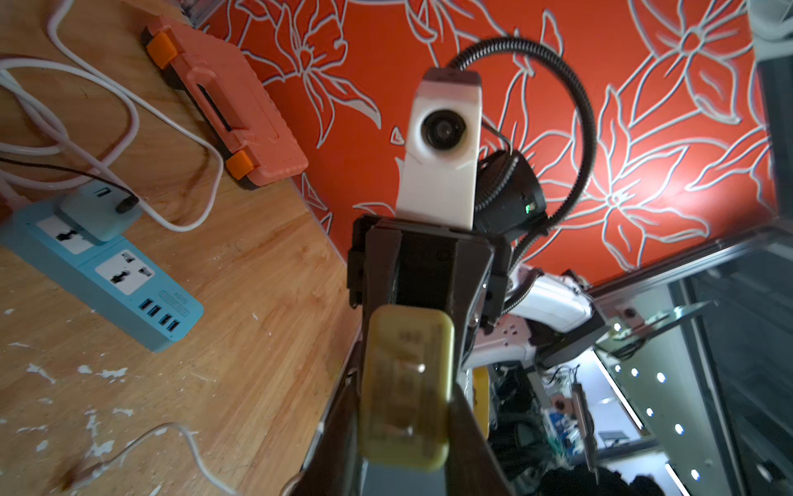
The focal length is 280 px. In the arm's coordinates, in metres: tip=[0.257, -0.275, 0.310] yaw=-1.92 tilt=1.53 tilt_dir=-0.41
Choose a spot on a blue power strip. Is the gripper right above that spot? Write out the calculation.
Blue power strip: pixel (108, 274)
Going straight down, the gripper lands at: (401, 397)
Error right in the image ≈ -0.091 m
Error up in the image ≈ 0.149 m
Image right, in the arm's axes = (cos(yaw), sin(yaw)) = (cos(-1.92), sin(-1.92)) = (-0.342, -0.940)
Image up, in the arm's axes = (-sin(yaw), cos(yaw)) = (0.940, -0.342)
Move = error right · image right + error up · image up = -0.091 · (-0.342, -0.940) + 0.149 · (0.940, -0.342) = (0.171, 0.035) m
New position = tip + move = (0.257, -0.275) + (0.171, 0.035) = (0.428, -0.240) m
Length of the move = √(0.171² + 0.035²) = 0.175 m
Lined up (within 0.02 m)? 0.175 ≥ 0.02, so no
